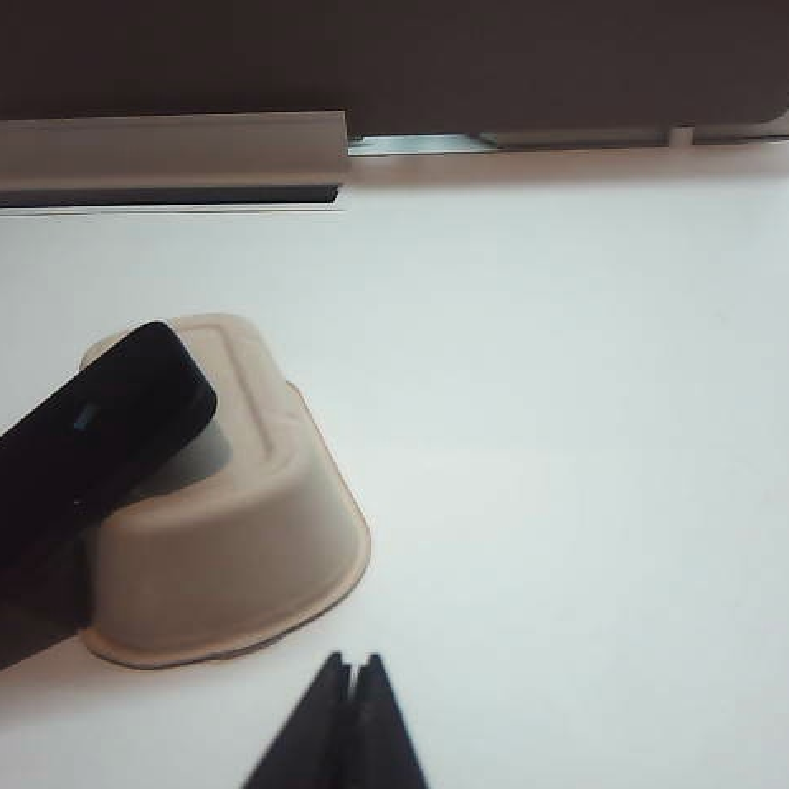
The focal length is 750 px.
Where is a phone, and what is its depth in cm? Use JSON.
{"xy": [48, 479], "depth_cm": 27.2}
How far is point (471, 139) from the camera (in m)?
0.80
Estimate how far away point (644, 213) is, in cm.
60.0
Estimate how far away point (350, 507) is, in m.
0.32
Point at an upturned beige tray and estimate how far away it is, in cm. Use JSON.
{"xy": [246, 529], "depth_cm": 26.4}
